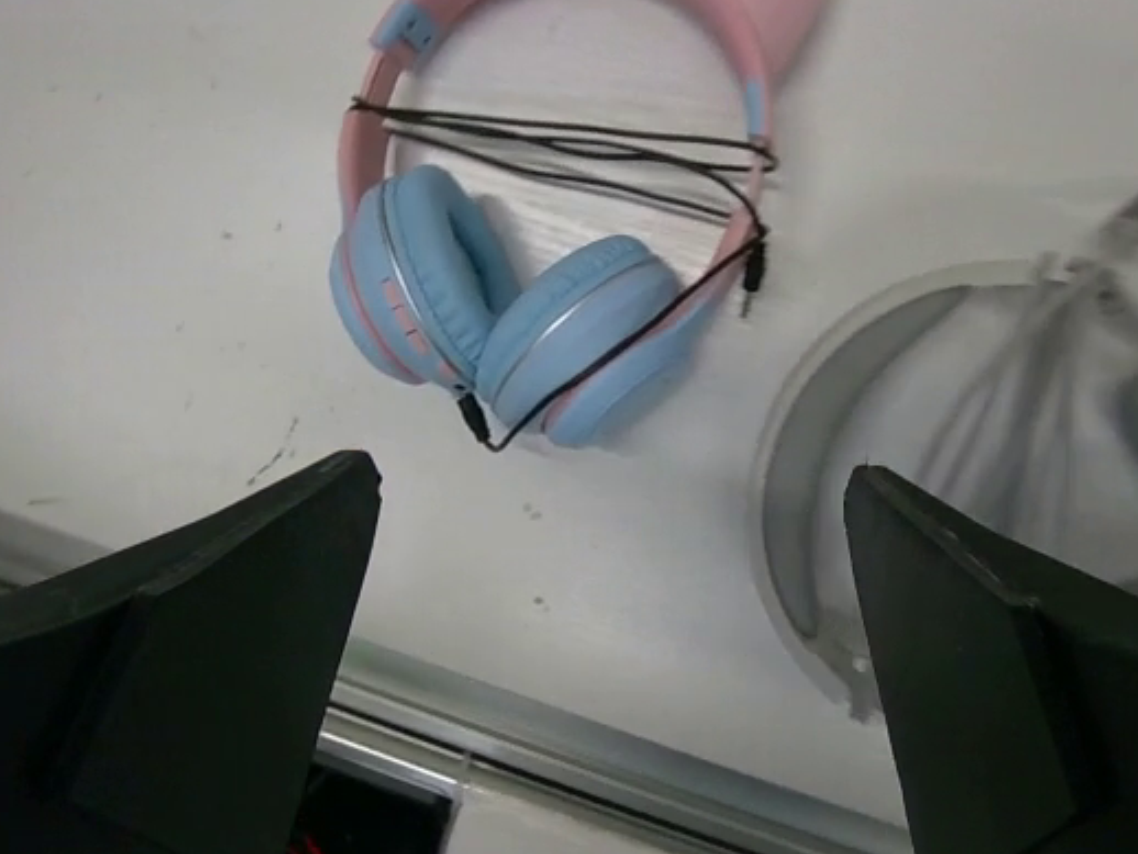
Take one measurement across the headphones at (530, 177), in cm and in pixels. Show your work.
True size ≈ 17.2 cm
Edge pixels: (342, 136), (760, 229)
Size in pixels = √((760 − 342)² + (229 − 136)²) = 428 px
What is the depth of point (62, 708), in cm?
7.1
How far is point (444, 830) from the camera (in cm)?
39.5
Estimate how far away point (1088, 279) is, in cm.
35.6
